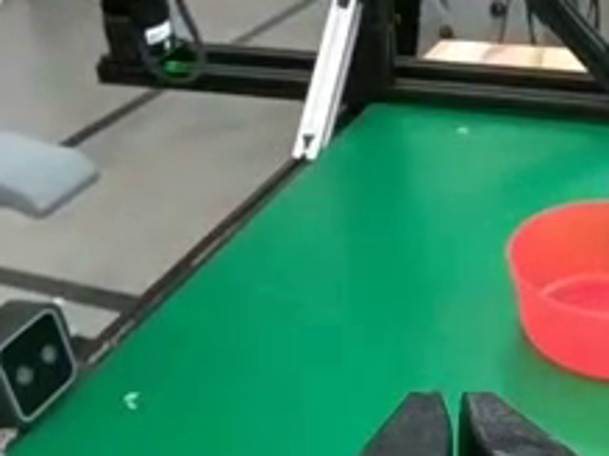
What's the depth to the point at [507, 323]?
The camera is 51.2 cm from the point at [507, 323].

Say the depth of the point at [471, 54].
Around 96.3 cm.

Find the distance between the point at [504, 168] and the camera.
70.5 cm, roughly.

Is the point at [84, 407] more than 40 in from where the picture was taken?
nope

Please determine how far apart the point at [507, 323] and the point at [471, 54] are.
51.3 cm

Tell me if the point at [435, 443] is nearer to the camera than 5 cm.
nope

